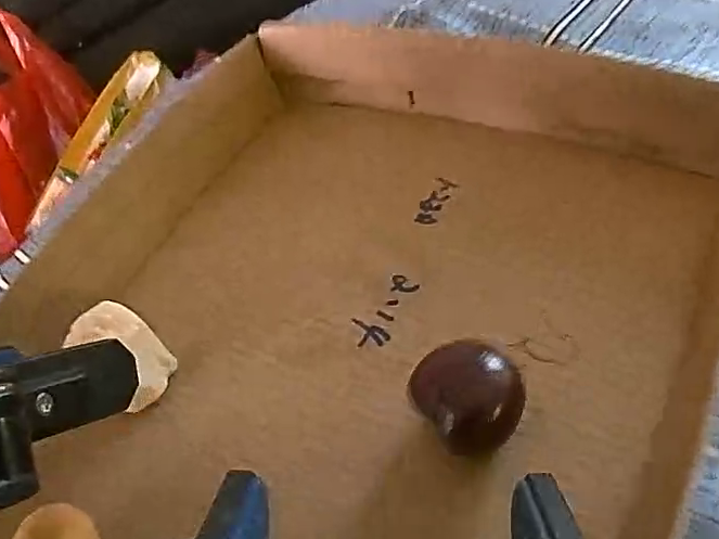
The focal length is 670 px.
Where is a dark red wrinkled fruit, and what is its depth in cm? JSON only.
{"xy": [466, 385], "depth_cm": 16.0}
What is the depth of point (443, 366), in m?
0.16
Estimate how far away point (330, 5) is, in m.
0.33
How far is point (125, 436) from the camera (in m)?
0.20
